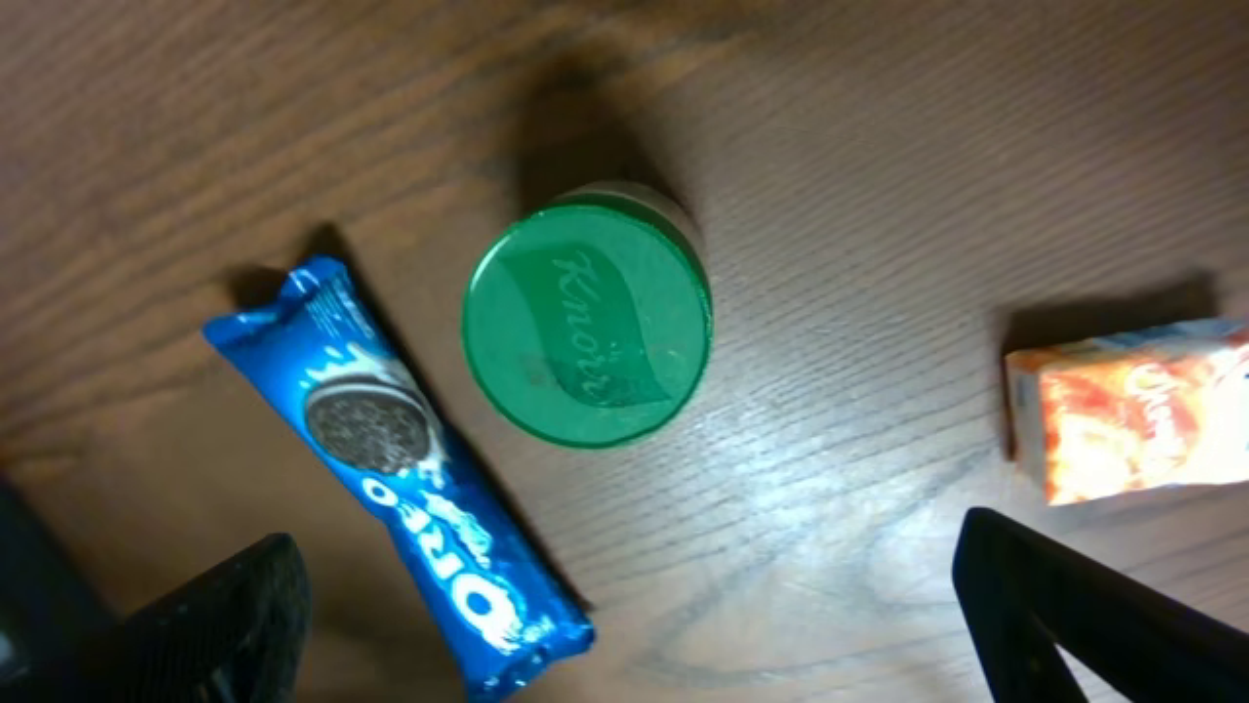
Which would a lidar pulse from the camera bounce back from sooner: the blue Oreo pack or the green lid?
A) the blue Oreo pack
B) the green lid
B)
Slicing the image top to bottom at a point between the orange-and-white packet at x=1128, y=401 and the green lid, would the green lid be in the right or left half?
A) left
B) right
A)
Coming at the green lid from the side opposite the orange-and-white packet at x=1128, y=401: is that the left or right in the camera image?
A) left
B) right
A)
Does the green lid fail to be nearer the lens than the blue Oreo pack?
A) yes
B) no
B)
